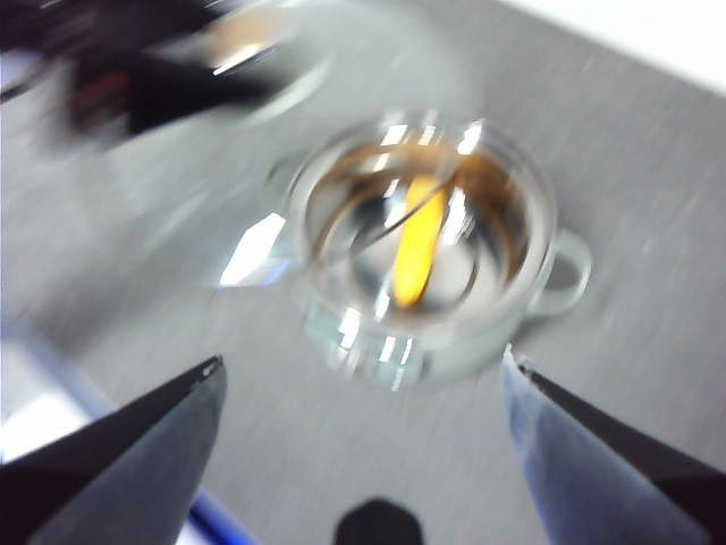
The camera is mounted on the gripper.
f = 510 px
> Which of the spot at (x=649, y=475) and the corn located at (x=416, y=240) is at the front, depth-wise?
spot at (x=649, y=475)
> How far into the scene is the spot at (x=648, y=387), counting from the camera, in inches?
19.8
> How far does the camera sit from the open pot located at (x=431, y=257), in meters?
0.498
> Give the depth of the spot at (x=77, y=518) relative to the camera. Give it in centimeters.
7.2
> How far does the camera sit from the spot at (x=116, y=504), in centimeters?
8.1
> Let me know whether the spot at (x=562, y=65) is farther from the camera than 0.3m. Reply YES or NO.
YES
